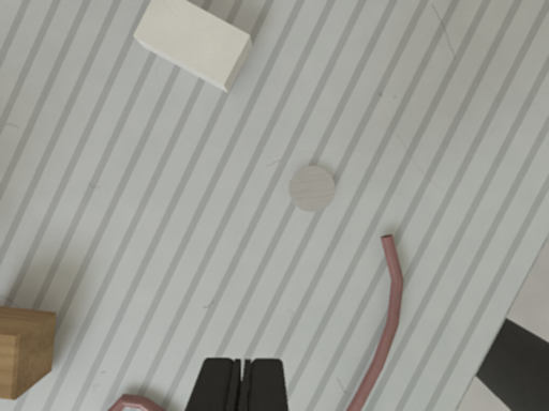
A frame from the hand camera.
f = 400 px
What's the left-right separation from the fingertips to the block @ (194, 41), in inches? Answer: Left 1.1 inches.
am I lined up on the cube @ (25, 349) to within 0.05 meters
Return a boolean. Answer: False
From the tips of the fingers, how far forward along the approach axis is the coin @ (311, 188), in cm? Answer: 9.2 centimeters.
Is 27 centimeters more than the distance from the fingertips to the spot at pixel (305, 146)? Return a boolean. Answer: True
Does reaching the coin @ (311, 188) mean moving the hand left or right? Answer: Right.
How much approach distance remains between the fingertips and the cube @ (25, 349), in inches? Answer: 2.0 inches.
